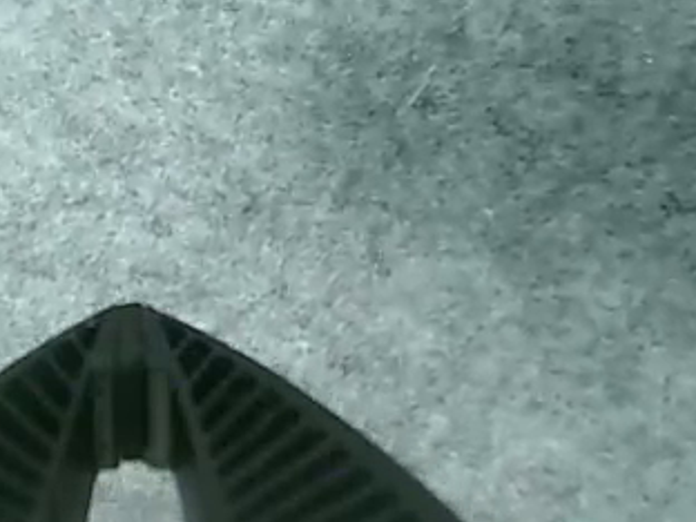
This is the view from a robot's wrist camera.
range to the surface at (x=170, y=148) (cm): 16.9
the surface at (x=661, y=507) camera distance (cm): 19.5
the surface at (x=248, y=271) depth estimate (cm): 17.8
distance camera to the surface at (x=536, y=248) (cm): 17.9
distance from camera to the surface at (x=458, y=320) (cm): 18.3
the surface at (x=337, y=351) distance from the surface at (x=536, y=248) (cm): 3.9
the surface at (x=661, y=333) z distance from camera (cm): 18.5
